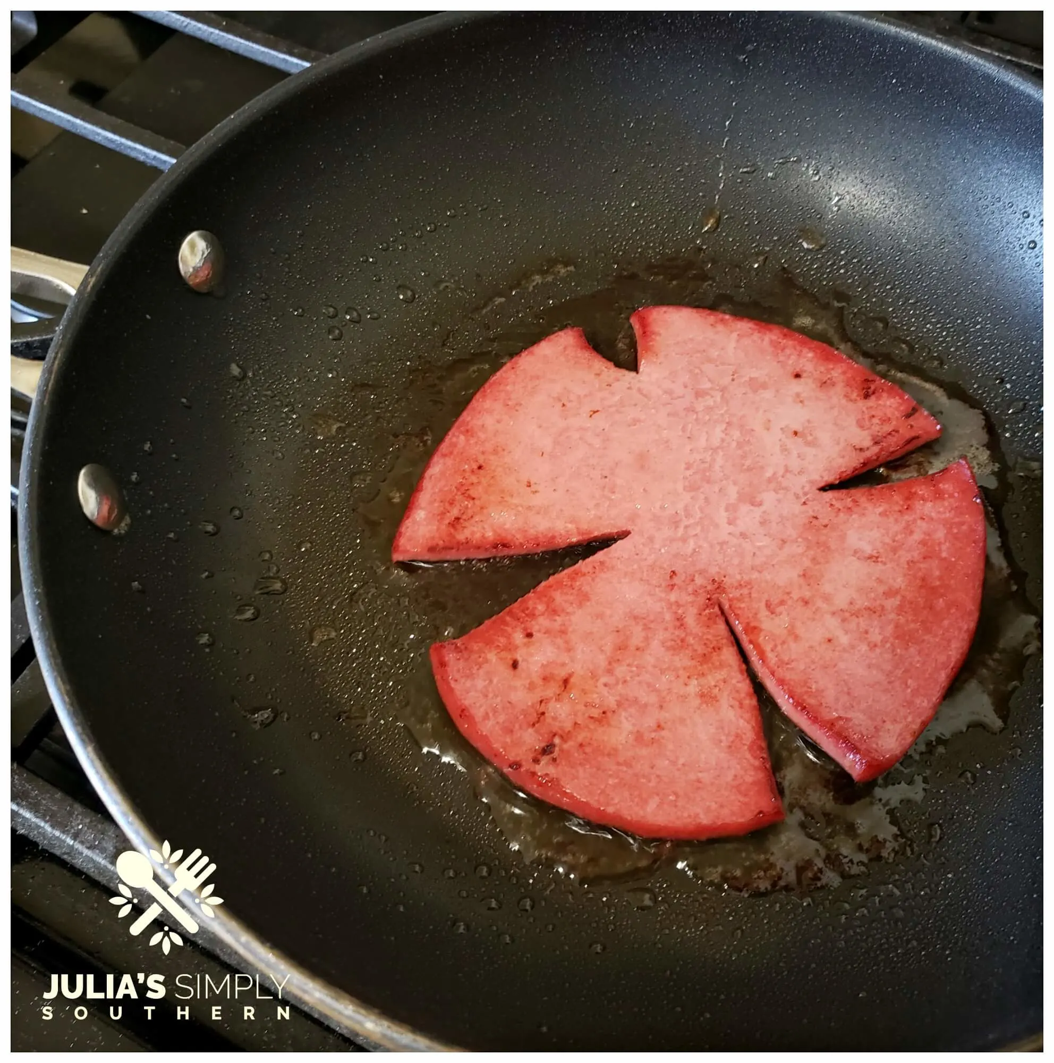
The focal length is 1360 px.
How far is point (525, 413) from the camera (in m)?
0.292
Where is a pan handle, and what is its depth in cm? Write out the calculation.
Position in the image: (40, 288)
Endpoints: (21, 394), (48, 255)
Size in the image = √((48 − 21)² + (394 − 255)²) = 142 px
Actual size ≈ 3.1 cm
Depth = focal length × actual size ÷ size in the image = 1360 × 3.1 ÷ 142 = 29.7 cm
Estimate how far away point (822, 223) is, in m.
0.318
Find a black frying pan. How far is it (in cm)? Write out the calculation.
Position in the image: (362, 423)
Endpoints: (422, 1040), (615, 21)
Size in the image = √((615 − 422)² + (1040 − 21)²) = 1037 px
Actual size ≈ 21.8 cm
Depth = focal length × actual size ÷ size in the image = 1360 × 21.8 ÷ 1037 = 28.6 cm
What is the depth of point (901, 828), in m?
0.257
